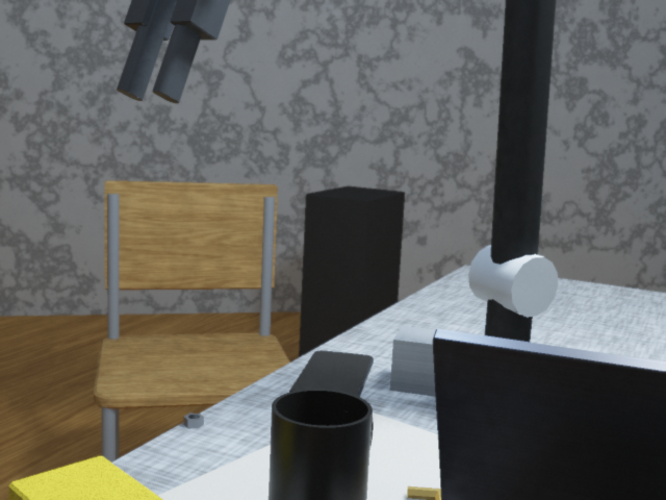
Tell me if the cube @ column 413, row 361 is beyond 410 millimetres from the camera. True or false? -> True.
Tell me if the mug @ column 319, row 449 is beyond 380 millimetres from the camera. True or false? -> True.
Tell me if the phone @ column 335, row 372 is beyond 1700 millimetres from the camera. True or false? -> False.
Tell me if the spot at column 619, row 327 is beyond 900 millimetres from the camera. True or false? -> True.
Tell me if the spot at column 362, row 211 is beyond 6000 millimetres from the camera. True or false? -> False.
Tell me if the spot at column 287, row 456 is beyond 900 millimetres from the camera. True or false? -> False.
